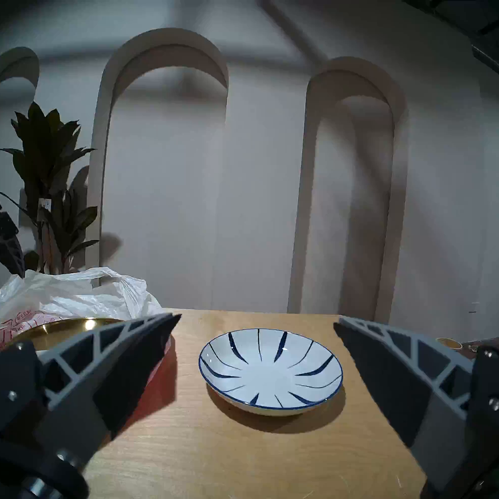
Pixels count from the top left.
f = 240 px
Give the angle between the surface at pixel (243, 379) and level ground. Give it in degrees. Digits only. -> 3
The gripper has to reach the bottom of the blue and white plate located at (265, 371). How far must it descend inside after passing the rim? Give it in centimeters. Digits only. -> 3.2
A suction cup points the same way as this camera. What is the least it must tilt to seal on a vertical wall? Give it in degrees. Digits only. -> 7
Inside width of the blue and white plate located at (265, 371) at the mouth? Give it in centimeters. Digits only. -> 19.7
